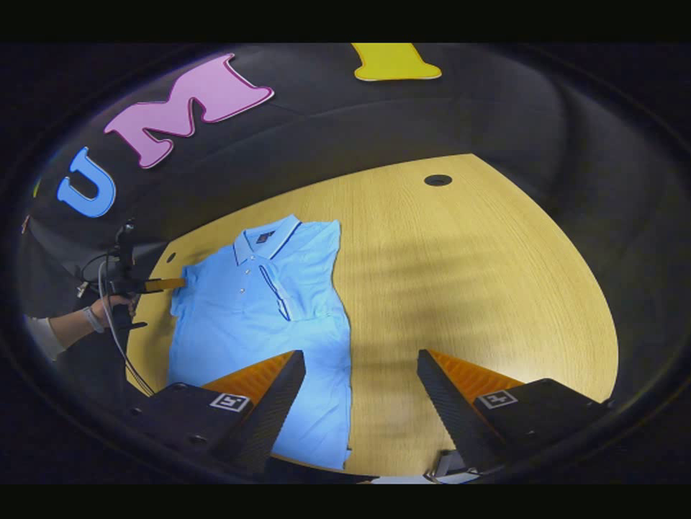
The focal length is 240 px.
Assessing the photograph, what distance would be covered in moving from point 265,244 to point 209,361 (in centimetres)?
29.4

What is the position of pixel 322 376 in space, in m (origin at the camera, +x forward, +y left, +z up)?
(0.265, 0.033, -0.175)

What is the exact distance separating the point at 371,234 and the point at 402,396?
0.970ft

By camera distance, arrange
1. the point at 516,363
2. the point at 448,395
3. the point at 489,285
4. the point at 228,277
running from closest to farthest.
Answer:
1. the point at 448,395
2. the point at 516,363
3. the point at 489,285
4. the point at 228,277

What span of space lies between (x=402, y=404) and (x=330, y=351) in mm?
125

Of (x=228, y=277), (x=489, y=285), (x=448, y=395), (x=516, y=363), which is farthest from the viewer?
(x=228, y=277)

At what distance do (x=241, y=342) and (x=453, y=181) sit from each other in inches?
21.66

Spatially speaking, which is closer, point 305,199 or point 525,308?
point 525,308

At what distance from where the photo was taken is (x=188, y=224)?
64.2 cm

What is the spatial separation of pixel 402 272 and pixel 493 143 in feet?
1.71

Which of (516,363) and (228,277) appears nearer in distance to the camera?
(516,363)

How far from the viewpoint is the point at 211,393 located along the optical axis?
0.07 metres

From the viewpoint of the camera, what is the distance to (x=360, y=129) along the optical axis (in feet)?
1.52

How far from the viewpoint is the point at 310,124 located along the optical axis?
43.6 centimetres

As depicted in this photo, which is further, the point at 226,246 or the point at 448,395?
the point at 226,246

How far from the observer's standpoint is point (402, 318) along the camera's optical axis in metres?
0.29

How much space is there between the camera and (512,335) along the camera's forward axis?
0.693 ft

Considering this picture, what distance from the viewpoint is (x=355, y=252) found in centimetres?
38.4

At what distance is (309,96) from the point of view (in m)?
0.36

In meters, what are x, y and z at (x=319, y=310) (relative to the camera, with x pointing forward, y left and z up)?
(0.327, 0.038, -0.084)

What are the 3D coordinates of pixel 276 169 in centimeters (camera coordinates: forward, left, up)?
(55.8, 18.8, 27.5)

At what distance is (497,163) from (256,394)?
77.0 centimetres

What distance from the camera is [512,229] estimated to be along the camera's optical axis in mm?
309
